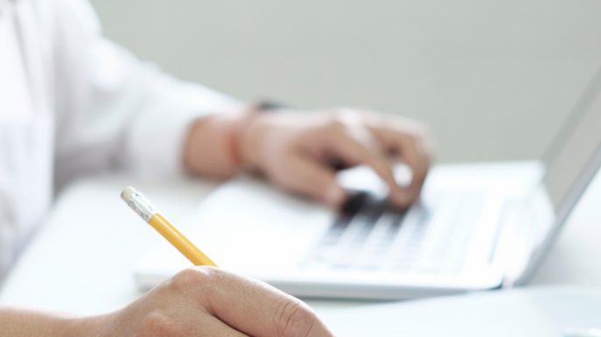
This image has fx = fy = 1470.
(1) Compare the depth of the yellow pencil at pixel (x=205, y=260) and the laptop keyboard. Which is farther?
Solution: The farther one is the laptop keyboard.
